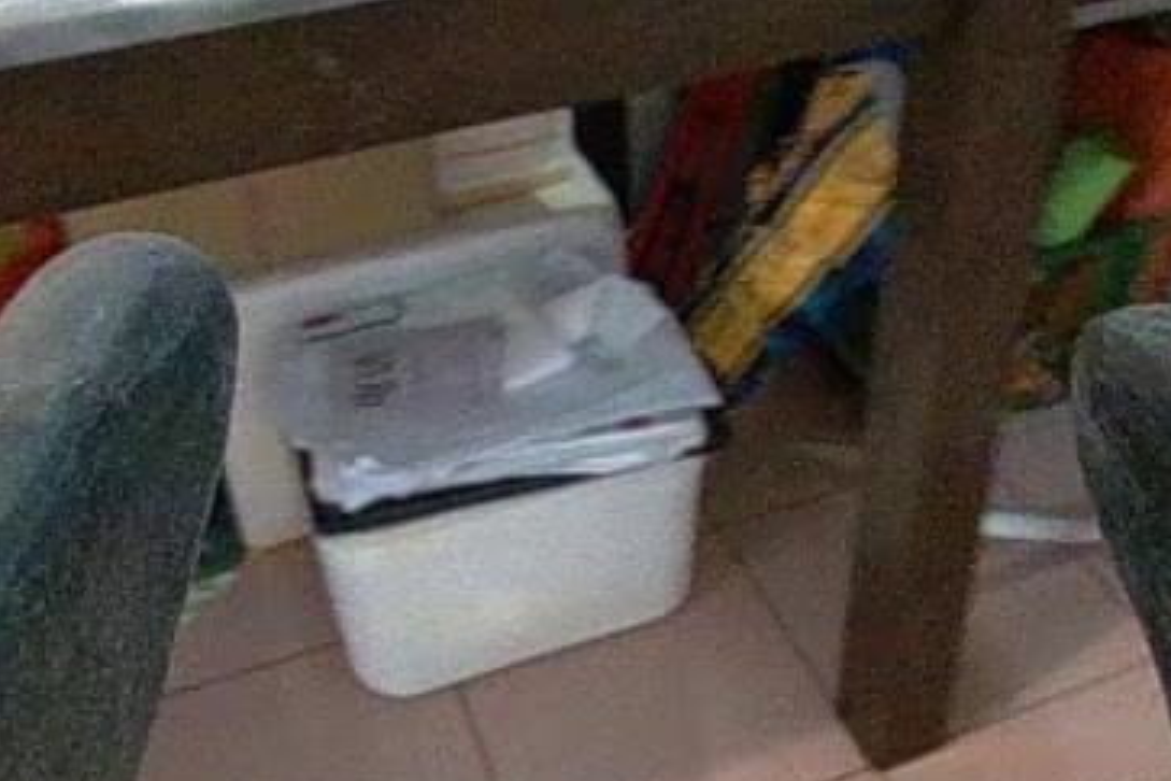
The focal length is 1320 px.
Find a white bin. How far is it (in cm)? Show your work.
Pixel: (472, 592)
Edges: (341, 619), (691, 547)
Size in pixels = √((691 - 341)² + (619 - 547)²) = 357 px
Physical size ≈ 28.6 cm
Distance = focal length × physical size / size in pixels = 1320 × 28.6 / 357 = 105.7 cm
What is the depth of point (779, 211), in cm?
106.8
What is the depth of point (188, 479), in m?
0.090
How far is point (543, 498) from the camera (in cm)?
97.6
